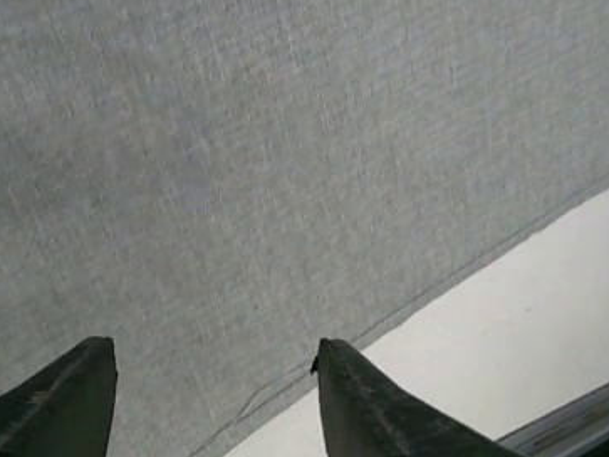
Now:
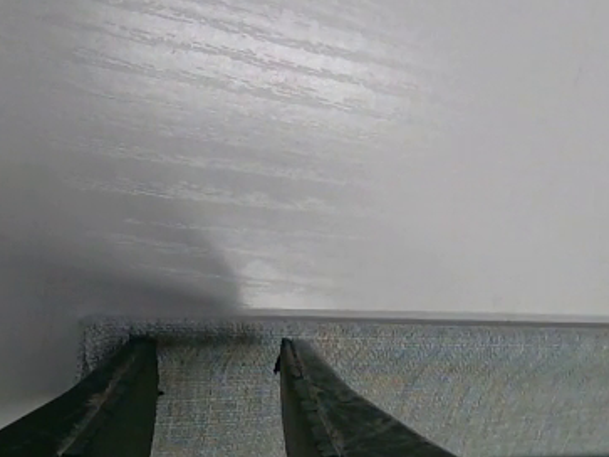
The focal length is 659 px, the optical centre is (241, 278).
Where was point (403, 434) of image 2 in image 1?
on the gripper
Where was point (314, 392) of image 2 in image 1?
on the gripper
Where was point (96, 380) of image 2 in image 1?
on the gripper
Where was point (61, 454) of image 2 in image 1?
on the gripper
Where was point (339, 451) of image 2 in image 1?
on the gripper
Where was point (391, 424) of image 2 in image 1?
on the gripper
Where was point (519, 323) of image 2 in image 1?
out of view
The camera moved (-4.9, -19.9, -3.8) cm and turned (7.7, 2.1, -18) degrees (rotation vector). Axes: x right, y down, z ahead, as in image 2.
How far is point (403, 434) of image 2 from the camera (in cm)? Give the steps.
In image 1: it moves with the camera, so can't triangulate
Estimated depth ≈ 8.9 cm
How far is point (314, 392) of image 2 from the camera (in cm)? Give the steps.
In image 1: it moves with the camera, so can't triangulate
Estimated depth ≈ 10.6 cm
